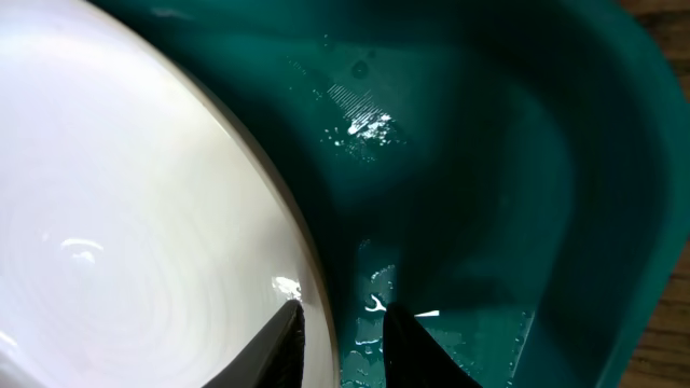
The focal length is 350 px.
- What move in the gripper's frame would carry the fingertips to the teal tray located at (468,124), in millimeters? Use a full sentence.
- Using the gripper's own axes, the move from the fingertips to the teal tray located at (468,124) is 29 mm right, 52 mm up and 7 mm forward.
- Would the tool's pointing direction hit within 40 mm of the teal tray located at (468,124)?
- no
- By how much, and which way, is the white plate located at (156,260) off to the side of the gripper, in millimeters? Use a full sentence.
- The left-right offset of the white plate located at (156,260) with respect to the end effector is 57 mm left.
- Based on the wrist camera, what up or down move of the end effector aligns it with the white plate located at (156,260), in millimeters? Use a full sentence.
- In the gripper frame, the vertical correction needed to align with the white plate located at (156,260) is 8 mm up.
